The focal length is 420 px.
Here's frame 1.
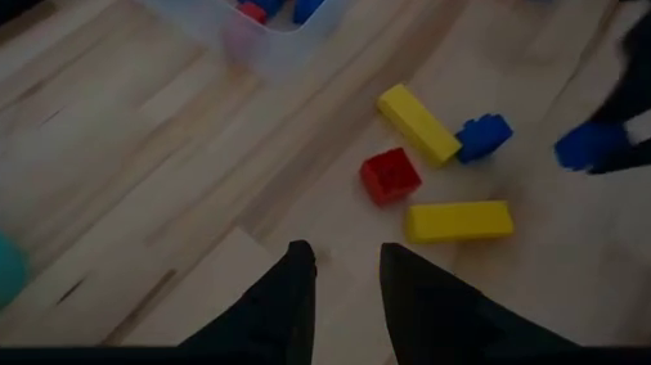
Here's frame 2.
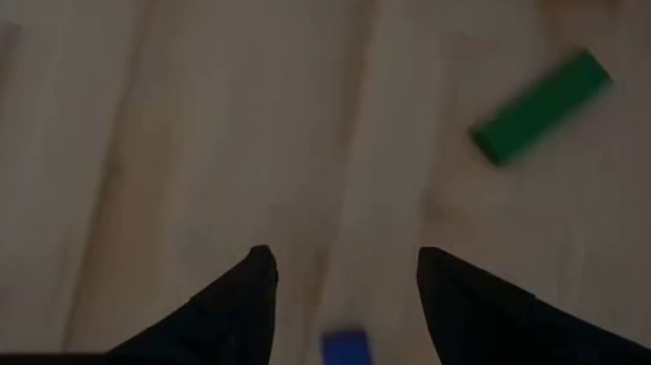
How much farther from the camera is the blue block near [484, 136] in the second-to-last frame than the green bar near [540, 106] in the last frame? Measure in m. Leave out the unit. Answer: 0.087
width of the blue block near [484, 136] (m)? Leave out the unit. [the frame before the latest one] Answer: 0.039
